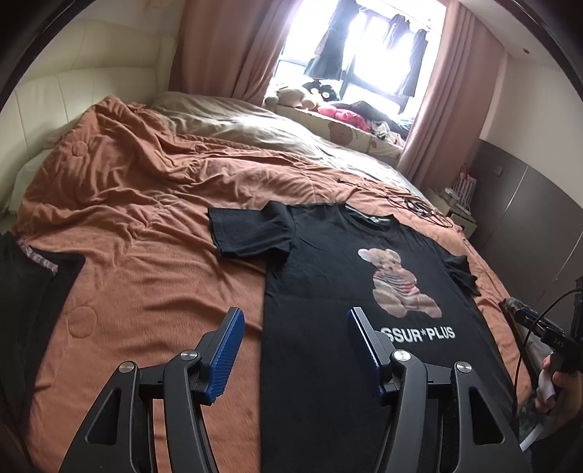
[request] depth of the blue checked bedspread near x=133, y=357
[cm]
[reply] not in the image
[request] Point to the rumpled orange quilted bedspread, then give the depth in cm.
[reply] x=139, y=204, 42.8 centimeters
[request] Which object, the point at x=283, y=302 or the point at x=425, y=171, has more distance to the camera?
[reply] the point at x=425, y=171
